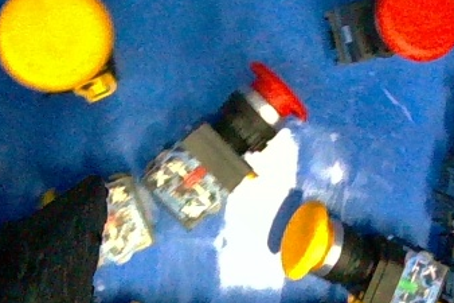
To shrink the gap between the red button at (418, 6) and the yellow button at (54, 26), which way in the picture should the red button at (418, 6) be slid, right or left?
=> left
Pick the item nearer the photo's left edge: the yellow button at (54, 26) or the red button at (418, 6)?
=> the yellow button
